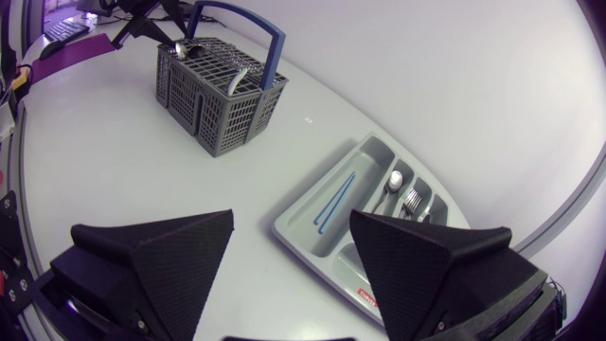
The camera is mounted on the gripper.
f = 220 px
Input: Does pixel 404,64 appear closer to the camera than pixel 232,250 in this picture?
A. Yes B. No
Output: B. No
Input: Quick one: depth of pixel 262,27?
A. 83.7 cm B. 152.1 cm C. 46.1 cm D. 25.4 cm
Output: D. 25.4 cm
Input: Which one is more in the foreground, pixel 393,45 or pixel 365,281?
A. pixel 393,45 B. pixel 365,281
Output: B. pixel 365,281
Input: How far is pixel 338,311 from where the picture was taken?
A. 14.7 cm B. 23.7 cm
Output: B. 23.7 cm
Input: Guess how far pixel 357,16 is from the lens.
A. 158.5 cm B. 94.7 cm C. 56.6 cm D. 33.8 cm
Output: C. 56.6 cm
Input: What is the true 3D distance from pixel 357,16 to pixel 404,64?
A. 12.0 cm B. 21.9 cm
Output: B. 21.9 cm
